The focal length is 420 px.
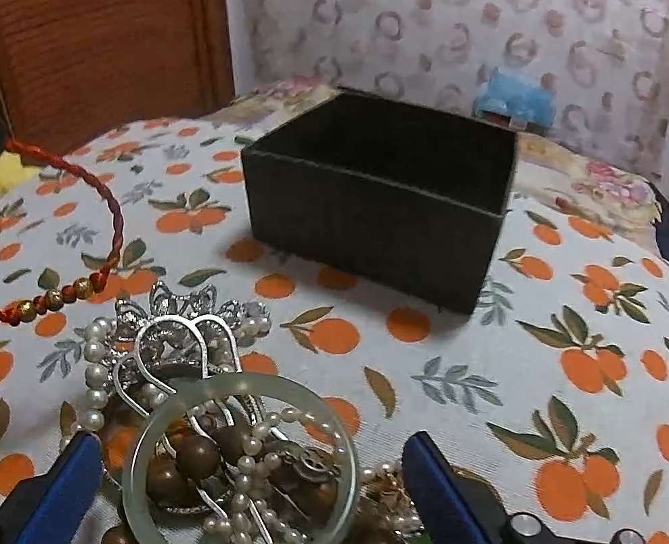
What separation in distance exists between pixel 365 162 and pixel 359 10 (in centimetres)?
192.6

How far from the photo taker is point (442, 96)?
75.55 inches

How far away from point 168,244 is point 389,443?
0.17 meters

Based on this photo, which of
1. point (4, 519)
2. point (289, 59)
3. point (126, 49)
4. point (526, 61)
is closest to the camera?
point (4, 519)

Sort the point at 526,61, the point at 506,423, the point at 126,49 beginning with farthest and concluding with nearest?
the point at 526,61
the point at 126,49
the point at 506,423

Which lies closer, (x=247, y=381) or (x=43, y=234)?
(x=247, y=381)

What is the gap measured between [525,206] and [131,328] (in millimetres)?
270

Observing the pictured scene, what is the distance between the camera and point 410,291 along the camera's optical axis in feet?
0.67

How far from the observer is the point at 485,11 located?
1585mm

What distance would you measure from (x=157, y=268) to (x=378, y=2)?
6.688 ft

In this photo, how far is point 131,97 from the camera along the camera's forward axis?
38.46 inches

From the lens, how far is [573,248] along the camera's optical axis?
9.87 inches

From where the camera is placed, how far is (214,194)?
0.915ft

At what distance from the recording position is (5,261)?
22.3 centimetres

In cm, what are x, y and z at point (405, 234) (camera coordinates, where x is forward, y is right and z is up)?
(18.6, 3.2, 1.7)

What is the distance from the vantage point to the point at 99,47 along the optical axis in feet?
2.67

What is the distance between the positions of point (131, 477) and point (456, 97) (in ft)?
7.00

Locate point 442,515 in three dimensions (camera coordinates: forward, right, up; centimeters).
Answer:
(8.1, 2.7, -5.3)

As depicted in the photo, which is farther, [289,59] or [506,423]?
[289,59]

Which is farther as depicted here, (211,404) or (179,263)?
(179,263)

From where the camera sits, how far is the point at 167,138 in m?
0.37

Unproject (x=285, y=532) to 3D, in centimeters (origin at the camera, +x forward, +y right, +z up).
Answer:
(10.0, -1.1, -7.2)

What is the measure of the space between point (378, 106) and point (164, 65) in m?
1.06
